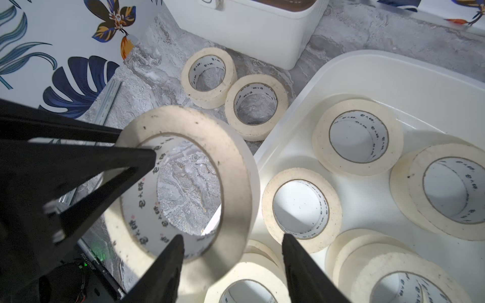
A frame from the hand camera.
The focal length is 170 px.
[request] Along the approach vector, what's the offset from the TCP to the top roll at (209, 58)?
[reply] about 0.355 metres
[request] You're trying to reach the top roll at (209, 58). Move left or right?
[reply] left
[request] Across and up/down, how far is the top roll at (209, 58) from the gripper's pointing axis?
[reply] left by 0.058 metres, then up by 0.086 metres
